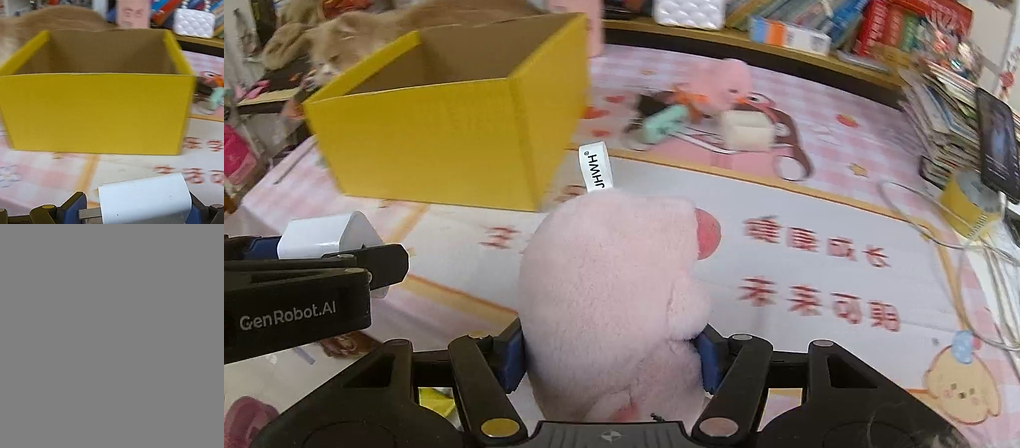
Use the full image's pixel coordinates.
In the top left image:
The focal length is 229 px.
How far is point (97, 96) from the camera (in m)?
0.24
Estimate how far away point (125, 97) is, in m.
0.24
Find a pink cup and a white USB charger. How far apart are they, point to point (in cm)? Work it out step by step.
Pink cup: at (133, 12), depth ≈ 51.2 cm
White USB charger: at (144, 206), depth ≈ 11.2 cm
Difference in the image plane ≈ 35.5 cm
Depth difference = 51.2 - 11.2 = 40.0 cm
Distance = sqrt(difference in the image plane^2 + depth difference^2) = sqrt(35.5^2 + 40.0^2) = 53.5 cm
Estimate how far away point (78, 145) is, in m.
0.29
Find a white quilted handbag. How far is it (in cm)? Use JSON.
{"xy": [194, 21], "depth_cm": 61.2}
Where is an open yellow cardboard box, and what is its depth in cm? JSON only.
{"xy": [93, 110], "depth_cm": 25.5}
